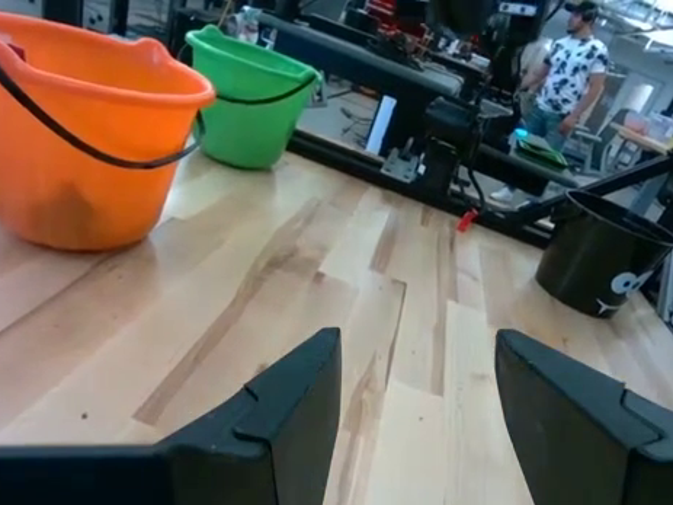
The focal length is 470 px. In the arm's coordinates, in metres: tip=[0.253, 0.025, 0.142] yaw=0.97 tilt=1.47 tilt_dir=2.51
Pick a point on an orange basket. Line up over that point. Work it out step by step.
Orange basket: pixel (80, 102)
Where the gripper would land: below the image
Offset right in the image ≈ -0.180 m
Offset up in the image ≈ 0.189 m
Image right, in the arm's axes = (cos(yaw), sin(yaw)) = (cos(0.97), sin(0.97)) = (0.565, 0.825)
Image up, in the arm's axes = (-sin(yaw), cos(yaw)) = (-0.825, 0.565)
Move = offset right × image right + offset up × image up = -0.180 × (0.565, 0.825) + 0.189 × (-0.825, 0.565) = (-0.258, -0.042) m
New position = tip + move = (0.253, 0.025) + (-0.258, -0.042) = (-0.005, -0.017) m
Distance to move = √((-0.258)² + (-0.042)²) = 0.261 m
Already lined up (within 0.02 m)? 0.261 ≥ 0.02, so no
